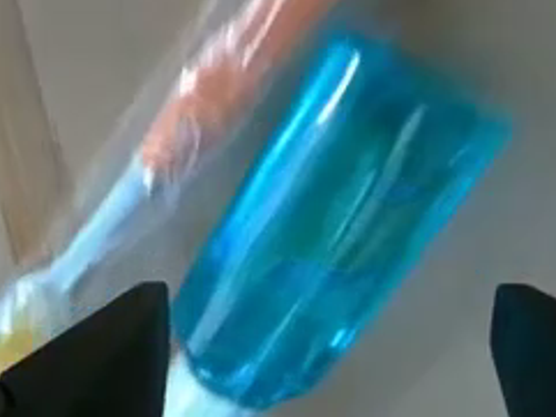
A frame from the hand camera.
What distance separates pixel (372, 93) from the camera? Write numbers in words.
One hundred thirty-one millimetres
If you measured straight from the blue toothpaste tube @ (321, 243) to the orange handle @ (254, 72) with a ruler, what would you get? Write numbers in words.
Thirty-four millimetres
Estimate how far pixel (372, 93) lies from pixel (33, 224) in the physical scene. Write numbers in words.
Seventy-six millimetres
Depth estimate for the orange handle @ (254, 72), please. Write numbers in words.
One hundred thirty-eight millimetres
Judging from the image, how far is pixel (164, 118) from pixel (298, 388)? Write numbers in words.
Sixty-four millimetres
